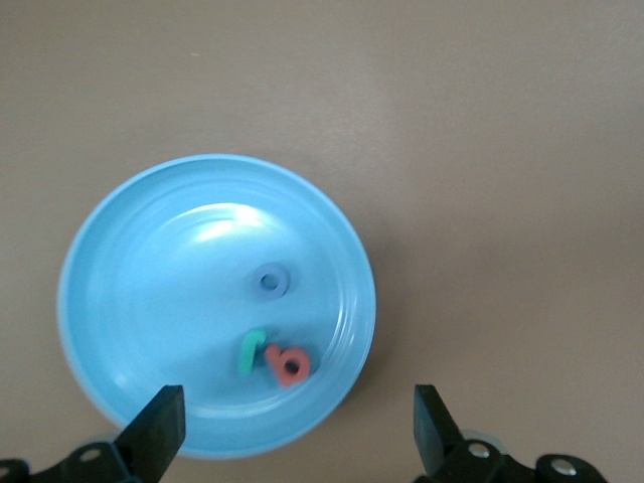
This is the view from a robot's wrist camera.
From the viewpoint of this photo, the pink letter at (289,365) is 267 mm away.
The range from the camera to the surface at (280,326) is 270 mm.
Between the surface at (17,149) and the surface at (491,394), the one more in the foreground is the surface at (17,149).
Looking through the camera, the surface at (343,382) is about 262 mm away.
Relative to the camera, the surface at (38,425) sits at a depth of 268 mm.
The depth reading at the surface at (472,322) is 288 mm.
